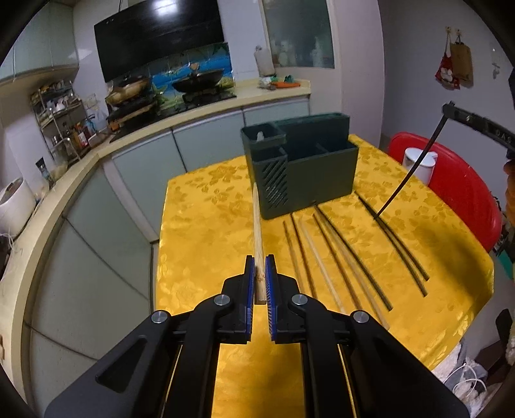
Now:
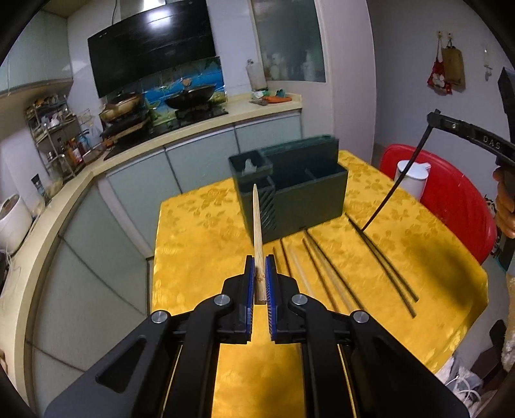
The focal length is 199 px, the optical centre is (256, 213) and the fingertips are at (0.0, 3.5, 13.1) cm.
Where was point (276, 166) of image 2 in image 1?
[288, 137]
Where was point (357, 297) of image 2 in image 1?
[369, 273]
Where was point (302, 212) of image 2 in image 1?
[313, 186]
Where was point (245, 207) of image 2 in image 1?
[257, 177]
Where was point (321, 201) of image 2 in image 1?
[332, 177]
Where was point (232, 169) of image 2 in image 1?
[245, 138]
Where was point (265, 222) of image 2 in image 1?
[274, 196]
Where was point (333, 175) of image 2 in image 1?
[344, 150]
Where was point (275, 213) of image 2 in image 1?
[286, 184]
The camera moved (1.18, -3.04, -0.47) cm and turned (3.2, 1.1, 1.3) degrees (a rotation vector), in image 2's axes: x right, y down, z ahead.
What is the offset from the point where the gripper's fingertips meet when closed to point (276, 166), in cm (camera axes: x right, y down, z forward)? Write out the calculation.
Same point in image 1: (288, 137)
Lens distortion: too large to triangulate
Depth by eye ≈ 33.5 cm
Right of the camera ≈ 3.3 cm
Down from the camera ≈ -8.2 cm
Offset = (right, down, depth) - fingertips = (3.3, -8.2, 33.5) - (0.0, 3.5, 13.1) = (3.3, -11.7, 20.4) cm
If I closed now, would that point be between the fingertips? no
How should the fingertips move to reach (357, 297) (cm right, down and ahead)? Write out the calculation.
Same point in image 1: (369, 273)
Lens distortion: too large to triangulate
Depth by eye ≈ 26.4 cm
Right of the camera ≈ 15.8 cm
Down from the camera ≈ 13.3 cm
Offset = (right, down, depth) - fingertips = (15.8, 13.3, 26.4) - (0.0, 3.5, 13.1) = (15.8, 9.8, 13.3) cm
If I closed now, would that point be between the fingertips? no
